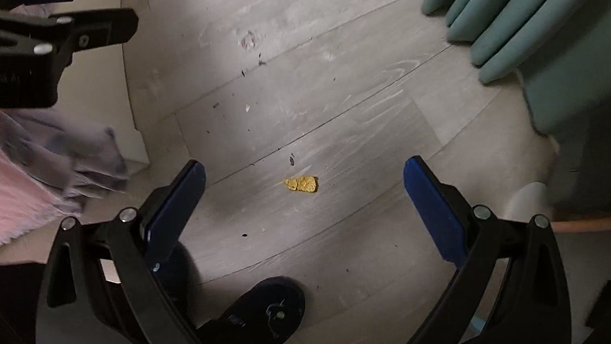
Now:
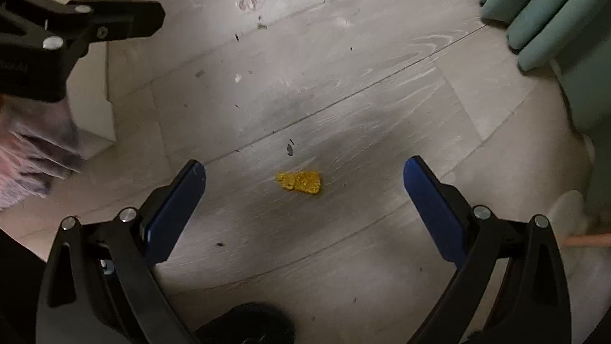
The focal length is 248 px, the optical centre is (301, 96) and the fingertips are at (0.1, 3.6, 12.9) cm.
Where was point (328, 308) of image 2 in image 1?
[328, 278]
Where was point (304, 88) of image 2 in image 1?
[299, 114]
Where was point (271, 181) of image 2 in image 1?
[280, 185]
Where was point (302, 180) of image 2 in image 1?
[302, 183]
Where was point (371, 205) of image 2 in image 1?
[355, 197]
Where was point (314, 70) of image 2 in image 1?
[306, 98]
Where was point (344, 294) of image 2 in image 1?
[339, 266]
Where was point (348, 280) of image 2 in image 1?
[341, 255]
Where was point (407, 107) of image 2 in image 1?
[379, 123]
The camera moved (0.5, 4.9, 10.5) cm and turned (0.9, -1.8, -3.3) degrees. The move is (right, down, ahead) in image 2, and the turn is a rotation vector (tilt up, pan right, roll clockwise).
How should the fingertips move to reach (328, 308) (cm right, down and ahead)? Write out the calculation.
Same point in image 1: (328, 278)
Lens distortion: too large to triangulate
Depth by eye ≈ 22.7 cm
Right of the camera ≈ 3.4 cm
Down from the camera ≈ 26.9 cm
From the fingertips = (right, down, depth) − fingertips = (3.4, 26.9, 22.7) − (0.1, 3.6, 12.9) = (3.3, 23.3, 9.8) cm
Between the fingers? no
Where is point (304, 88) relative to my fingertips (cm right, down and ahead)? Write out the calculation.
Same point in image 1: (299, 114)
Lens distortion: small
Corrected for the turn = (299, 114) rotated by (-0.9, 1.8, 3.3) degrees = (306, 118)
Shift in y = 118 − 88 = 30 px
Pixels from centre = 118 − 96 = 22 px
Depth = (focal length × move down − pixels from centre × move ahead) / shift = (248 × 4.9 − 22 × 10.5) / 30 = (1215.2 − 231) / 30 = 984.2 / 30 = 32.8 cm
Right of the camera = (x − centre x) × depth / focal length = (304 − 301) × 32.8 / 248 = 0.4 cm
Down from the camera = (y − centre y) × depth / focal length = (88 − 96) × 32.8 / 248 = -1.1 cm
From the fingertips = (right, down, depth) − fingertips = (0.4, -1.1, 32.8) − (0.1, 3.6, 12.9) = (0.3, -4.7, 19.9) cm
Between the fingers? no
